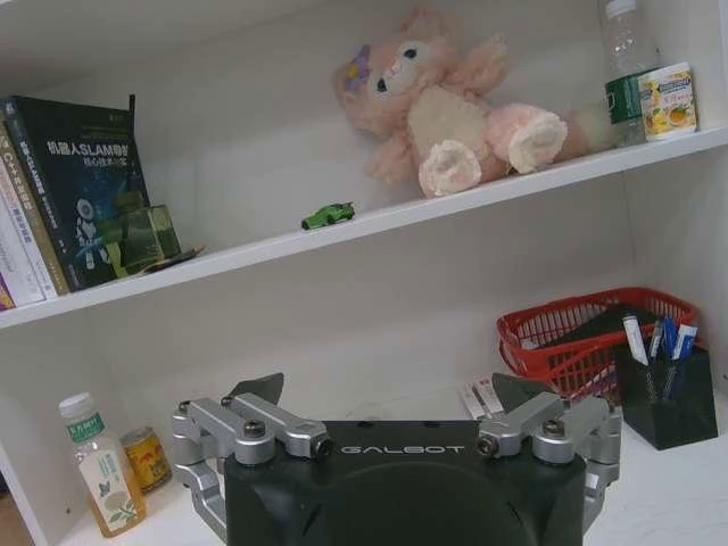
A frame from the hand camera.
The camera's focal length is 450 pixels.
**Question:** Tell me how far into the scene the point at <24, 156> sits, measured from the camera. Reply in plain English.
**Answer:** The camera sees the point at <24, 156> at a depth of 570 mm.

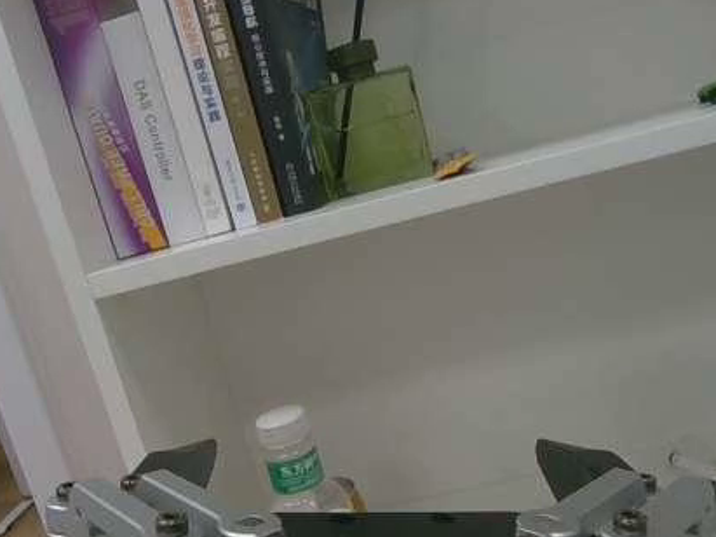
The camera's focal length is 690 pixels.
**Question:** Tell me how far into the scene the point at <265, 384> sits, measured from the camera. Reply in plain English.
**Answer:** The camera sees the point at <265, 384> at a depth of 724 mm.

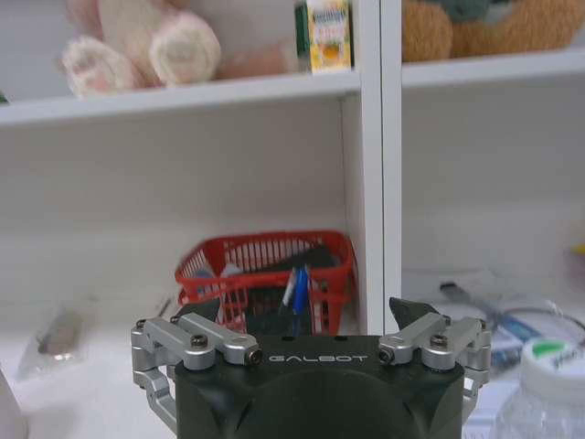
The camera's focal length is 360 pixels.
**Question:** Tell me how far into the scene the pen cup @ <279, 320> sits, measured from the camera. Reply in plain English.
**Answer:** The camera sees the pen cup @ <279, 320> at a depth of 383 mm.

